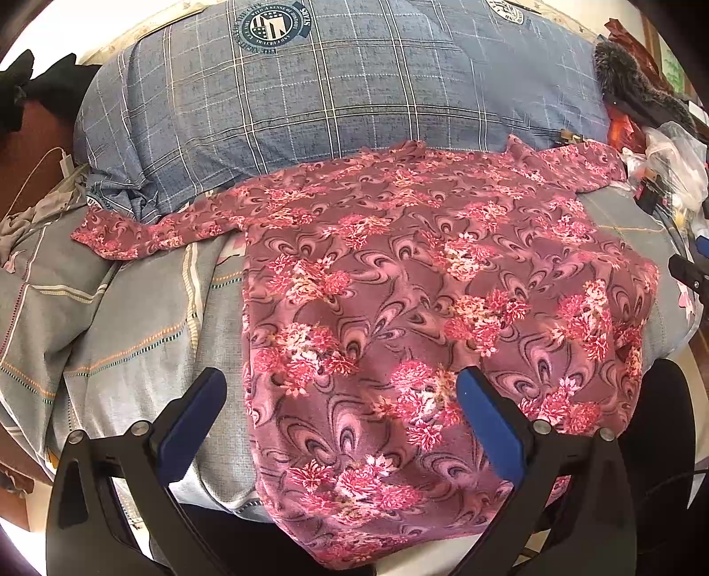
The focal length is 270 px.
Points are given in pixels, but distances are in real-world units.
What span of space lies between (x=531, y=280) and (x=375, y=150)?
350mm

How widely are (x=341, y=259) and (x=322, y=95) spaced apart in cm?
35.3

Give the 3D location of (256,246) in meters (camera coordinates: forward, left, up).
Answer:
(0.247, 0.084, 0.044)

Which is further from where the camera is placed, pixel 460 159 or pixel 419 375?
pixel 460 159

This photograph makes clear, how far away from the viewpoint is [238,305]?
217 mm

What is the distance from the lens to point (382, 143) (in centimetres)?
43.5

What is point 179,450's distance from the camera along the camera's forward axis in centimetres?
6.3

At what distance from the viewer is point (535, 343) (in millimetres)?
149

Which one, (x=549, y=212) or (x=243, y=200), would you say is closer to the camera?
(x=549, y=212)

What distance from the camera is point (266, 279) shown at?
0.213 metres

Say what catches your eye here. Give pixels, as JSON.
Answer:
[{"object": "cable", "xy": [31, 174]}]

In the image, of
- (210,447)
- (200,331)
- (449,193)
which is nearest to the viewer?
(210,447)

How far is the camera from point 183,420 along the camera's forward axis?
0.230 ft

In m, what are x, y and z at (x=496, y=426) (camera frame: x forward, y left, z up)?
(0.071, -0.050, -0.044)

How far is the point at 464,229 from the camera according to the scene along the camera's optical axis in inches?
9.25

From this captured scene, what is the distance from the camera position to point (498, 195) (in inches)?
10.83

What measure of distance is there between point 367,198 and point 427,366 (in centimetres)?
20.5

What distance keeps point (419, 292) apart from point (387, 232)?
74 millimetres
